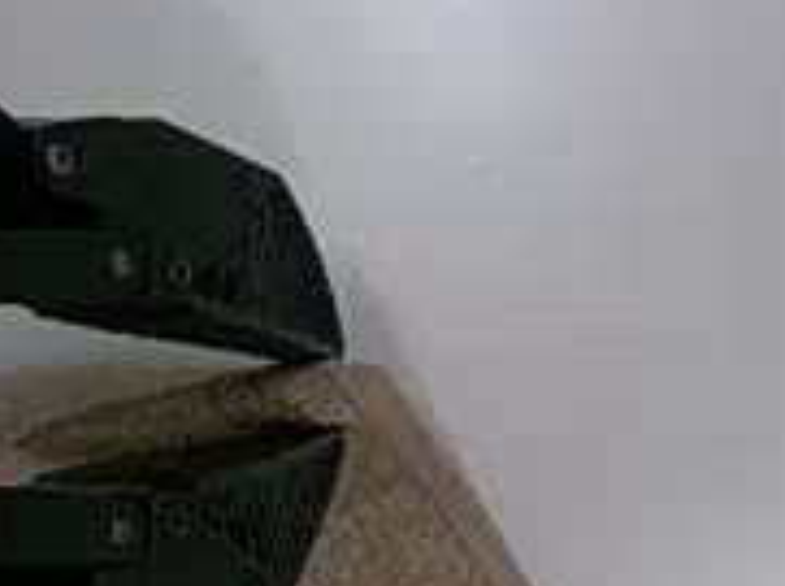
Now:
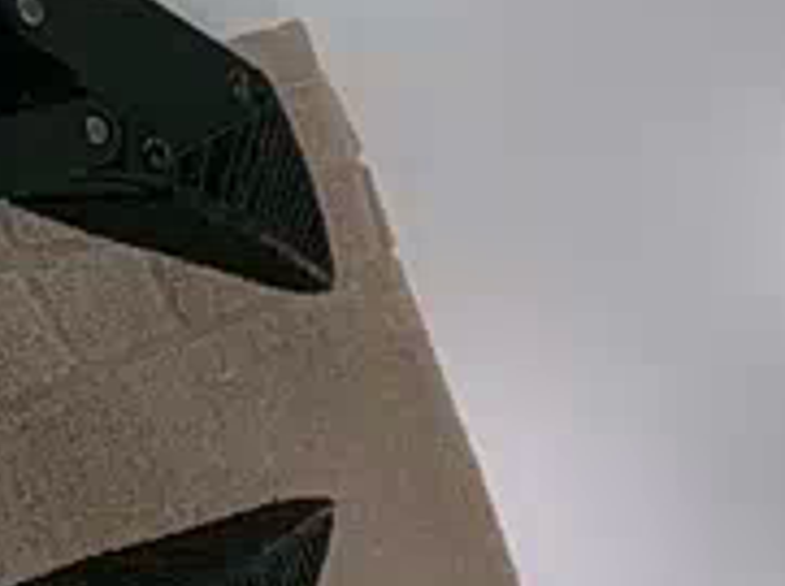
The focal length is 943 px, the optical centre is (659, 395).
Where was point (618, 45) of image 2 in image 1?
[536, 466]
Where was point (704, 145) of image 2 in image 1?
[761, 552]
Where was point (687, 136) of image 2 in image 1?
[720, 553]
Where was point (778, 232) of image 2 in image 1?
out of view
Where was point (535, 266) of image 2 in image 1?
out of view
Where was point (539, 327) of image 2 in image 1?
out of view
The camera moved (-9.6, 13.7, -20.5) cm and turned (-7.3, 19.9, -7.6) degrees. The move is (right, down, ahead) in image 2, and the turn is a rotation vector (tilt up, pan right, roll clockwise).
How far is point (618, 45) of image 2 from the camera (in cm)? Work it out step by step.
Same point in image 1: (536, 466)
Lens distortion: small
Without the rotation = (536, 466) rotated by (7.3, -19.9, 7.6) degrees = (171, 303)
Shift in x = 171 − 618 = -447 px
Pixels from centre = 171 − 659 = -488 px
Depth = (focal length × move right − pixels from centre × move ahead) / shift = (943 × (-9.6) − (-488) × (-20.5)) / (-447) = (-9052.8 − 10004) / (-447) = -19056.8 / (-447) = 42.6 cm
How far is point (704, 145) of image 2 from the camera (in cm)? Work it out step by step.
Same point in image 1: (761, 552)
Lens distortion: small
Without the rotation = (761, 552) rotated by (7.3, -19.9, 7.6) degrees = (416, 422)
Shift in x = 416 − 704 = -288 px
Pixels from centre = 416 − 659 = -243 px
Depth = (focal length × move right − pixels from centre × move ahead) / shift = (943 × (-9.6) − (-243) × (-20.5)) / (-288) = (-9052.8 − 4981.5) / (-288) = -14034.3 / (-288) = 48.7 cm
